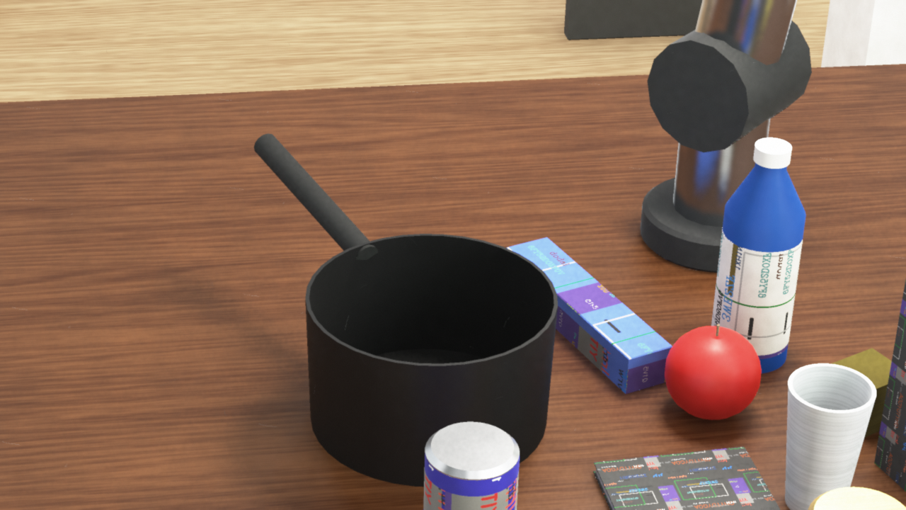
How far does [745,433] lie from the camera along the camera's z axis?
1.56 metres

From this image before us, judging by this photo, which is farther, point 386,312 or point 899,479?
point 386,312

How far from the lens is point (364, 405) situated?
1.47 meters

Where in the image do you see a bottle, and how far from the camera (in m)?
(761, 256), 1.583 m

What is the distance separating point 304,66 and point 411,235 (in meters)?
2.12

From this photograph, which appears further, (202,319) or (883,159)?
(883,159)

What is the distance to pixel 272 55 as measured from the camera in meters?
3.71

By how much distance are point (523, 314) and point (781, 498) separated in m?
0.26

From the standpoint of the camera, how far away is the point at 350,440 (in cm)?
149.4

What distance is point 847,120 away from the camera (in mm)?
2075

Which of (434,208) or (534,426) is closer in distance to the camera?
(534,426)

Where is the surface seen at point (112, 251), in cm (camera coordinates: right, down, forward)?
(-31.9, -0.4, 179.1)

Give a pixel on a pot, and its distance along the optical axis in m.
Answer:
[418, 324], 1.641 m

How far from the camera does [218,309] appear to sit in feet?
5.60

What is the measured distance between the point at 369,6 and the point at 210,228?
2.15m

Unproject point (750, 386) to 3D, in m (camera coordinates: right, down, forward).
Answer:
(0.241, 0.106, 1.548)

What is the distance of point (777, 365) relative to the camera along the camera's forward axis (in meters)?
1.65

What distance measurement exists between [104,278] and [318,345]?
344mm

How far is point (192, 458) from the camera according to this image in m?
1.51
